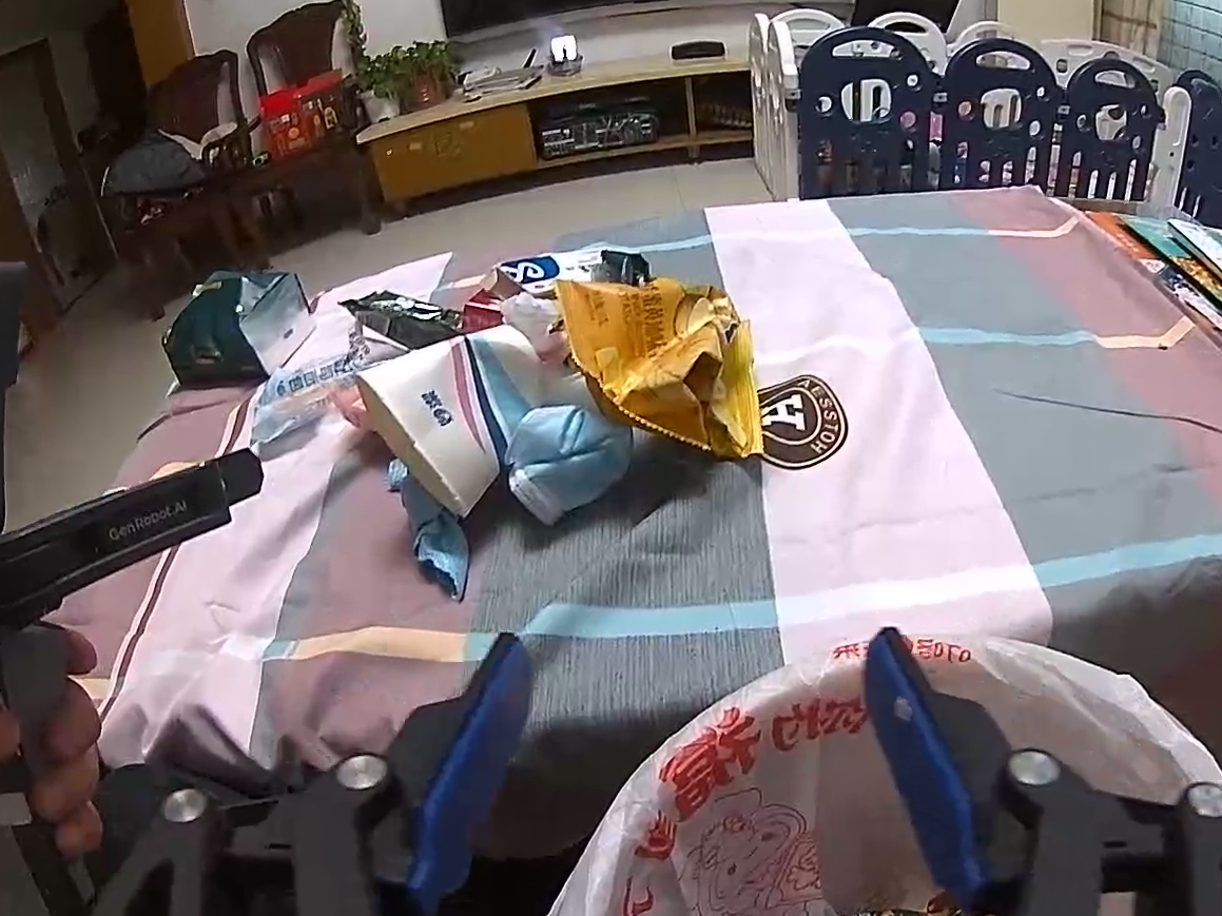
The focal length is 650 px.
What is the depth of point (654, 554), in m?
0.32
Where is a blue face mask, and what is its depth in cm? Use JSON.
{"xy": [570, 456], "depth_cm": 32.3}
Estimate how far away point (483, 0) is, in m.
1.97
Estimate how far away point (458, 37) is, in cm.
206.3
